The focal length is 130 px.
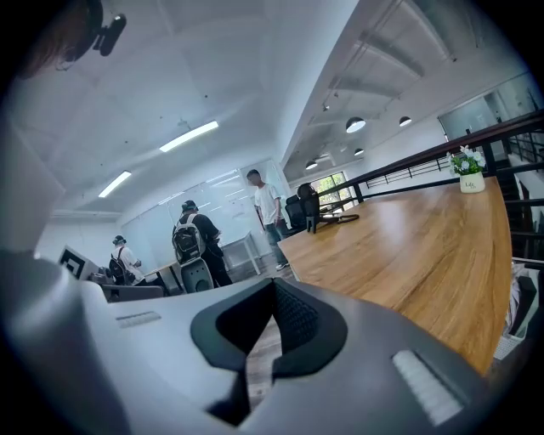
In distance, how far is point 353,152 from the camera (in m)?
5.259

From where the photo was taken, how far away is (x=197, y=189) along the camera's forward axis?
3.057 meters

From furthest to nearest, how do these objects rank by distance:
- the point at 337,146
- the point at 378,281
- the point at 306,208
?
the point at 337,146 > the point at 306,208 > the point at 378,281

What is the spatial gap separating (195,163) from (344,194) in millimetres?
6150

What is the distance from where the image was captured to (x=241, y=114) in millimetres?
2506

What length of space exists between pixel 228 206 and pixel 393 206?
3221 millimetres

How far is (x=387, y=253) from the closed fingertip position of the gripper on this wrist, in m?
0.384

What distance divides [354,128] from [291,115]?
166.4 centimetres

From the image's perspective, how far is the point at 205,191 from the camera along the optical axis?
309.5 centimetres

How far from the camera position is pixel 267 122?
2932 millimetres

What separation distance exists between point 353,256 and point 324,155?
19.807ft

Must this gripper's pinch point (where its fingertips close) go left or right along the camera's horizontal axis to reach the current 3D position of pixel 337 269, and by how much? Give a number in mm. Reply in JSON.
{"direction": "right", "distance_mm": 196}

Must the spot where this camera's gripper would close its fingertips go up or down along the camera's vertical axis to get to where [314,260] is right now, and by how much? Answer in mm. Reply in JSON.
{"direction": "down", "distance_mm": 120}

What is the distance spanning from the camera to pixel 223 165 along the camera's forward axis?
3082mm

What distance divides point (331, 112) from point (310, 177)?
2716 mm

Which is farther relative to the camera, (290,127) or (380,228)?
(290,127)

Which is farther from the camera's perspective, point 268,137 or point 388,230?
point 268,137

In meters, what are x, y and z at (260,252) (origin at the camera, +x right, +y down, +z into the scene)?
(-0.375, 0.968, 3.286)

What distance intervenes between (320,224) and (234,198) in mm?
2721

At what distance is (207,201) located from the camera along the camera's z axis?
10.216ft

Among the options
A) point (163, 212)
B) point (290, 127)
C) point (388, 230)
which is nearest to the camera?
point (388, 230)

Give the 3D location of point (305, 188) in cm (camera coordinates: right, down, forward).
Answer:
(39.0, -35.1, 159.7)

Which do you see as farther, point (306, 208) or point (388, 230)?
point (306, 208)

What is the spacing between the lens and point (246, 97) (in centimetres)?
209.3

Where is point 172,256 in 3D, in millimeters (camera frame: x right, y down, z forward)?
(-2835, 1117, 2929)

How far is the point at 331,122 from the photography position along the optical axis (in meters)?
3.890

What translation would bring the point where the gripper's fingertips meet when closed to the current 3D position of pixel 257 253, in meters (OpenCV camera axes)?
(-0.457, 0.937, 3.171)
